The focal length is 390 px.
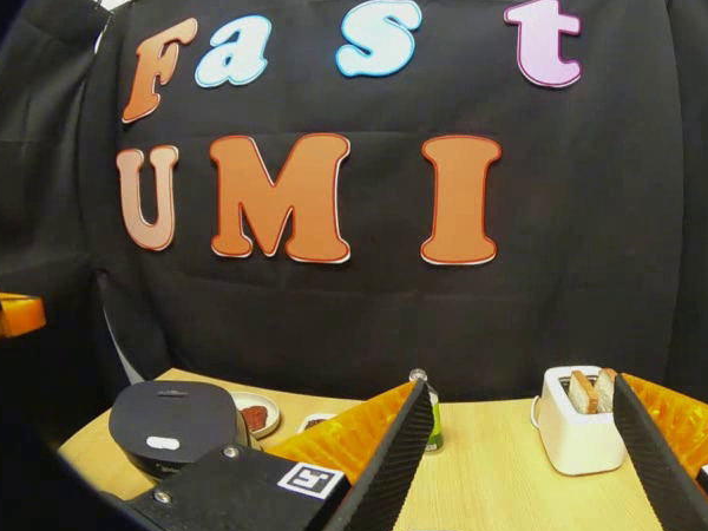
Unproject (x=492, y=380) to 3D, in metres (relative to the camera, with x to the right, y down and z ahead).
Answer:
(0.308, 0.324, 0.839)

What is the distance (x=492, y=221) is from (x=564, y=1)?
0.66 meters

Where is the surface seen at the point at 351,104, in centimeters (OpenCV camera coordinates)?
(-3.1, -39.0, 77.4)

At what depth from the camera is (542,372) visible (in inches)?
31.68

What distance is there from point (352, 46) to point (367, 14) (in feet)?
0.33

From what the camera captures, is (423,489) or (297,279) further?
(297,279)

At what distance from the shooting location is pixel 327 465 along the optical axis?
103 millimetres

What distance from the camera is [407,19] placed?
703mm

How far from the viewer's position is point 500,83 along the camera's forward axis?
686mm

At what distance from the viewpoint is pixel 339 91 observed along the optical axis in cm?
77.5

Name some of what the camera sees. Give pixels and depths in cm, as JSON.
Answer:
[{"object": "pale wooden counter", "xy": [512, 490], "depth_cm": 48.3}]

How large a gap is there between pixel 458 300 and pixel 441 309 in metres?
0.04

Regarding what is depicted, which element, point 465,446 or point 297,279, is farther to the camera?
point 297,279

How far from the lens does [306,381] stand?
0.96m

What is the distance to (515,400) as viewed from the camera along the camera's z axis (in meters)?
0.78

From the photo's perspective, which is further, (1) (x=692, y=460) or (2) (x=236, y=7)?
(2) (x=236, y=7)

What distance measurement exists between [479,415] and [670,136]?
0.88 metres

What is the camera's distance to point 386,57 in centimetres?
73.3
